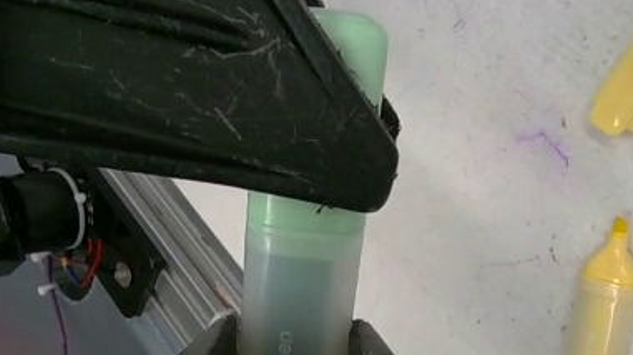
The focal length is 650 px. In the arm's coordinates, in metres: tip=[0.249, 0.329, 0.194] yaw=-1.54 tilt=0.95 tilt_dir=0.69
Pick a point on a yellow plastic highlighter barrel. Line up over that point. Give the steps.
Yellow plastic highlighter barrel: at (610, 281)
Where the gripper would land: (293, 334)
Gap right in the picture ≈ 0.021 m
Gap up in the picture ≈ -0.012 m, after correcting for the viewing angle (in raw pixels, the point is above the landing spot)
Picture right, in the arm's axes = (cos(yaw), sin(yaw)) = (cos(-1.54), sin(-1.54)) = (0.031, -1.000)
Picture up, in the arm's axes = (-sin(yaw), cos(yaw)) = (1.000, 0.031)
Move = gap right * picture right + gap up * picture up = 0.021 * (0.031, -1.000) + (-0.012) * (1.000, 0.031) = (-0.011, -0.021) m
Target = tip + move = (0.249, 0.329) + (-0.011, -0.021) = (0.238, 0.308) m
Distance to move = sqrt((-0.011)^2 + (-0.021)^2) = 0.024 m
Lined up before moving (within 0.02 m)? 0.024 >= 0.02, so no
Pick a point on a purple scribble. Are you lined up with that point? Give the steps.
Purple scribble: at (532, 135)
Where the gripper would land: (293, 334)
Gap right in the picture ≈ -0.021 m, after correcting for the viewing angle (in raw pixels, the point is right of the landing spot)
Gap up in the picture ≈ 0.046 m
Picture right, in the arm's axes = (cos(yaw), sin(yaw)) = (cos(-1.54), sin(-1.54)) = (0.031, -1.000)
Picture up, in the arm's axes = (-sin(yaw), cos(yaw)) = (1.000, 0.031)
Move = gap right * picture right + gap up * picture up = -0.021 * (0.031, -1.000) + 0.046 * (1.000, 0.031) = (0.045, 0.022) m
Target = tip + move = (0.249, 0.329) + (0.045, 0.022) = (0.294, 0.351) m
Distance to move = sqrt(0.045^2 + 0.022^2) = 0.050 m
Lined up (within 0.02 m)? 0.050 >= 0.02, so no
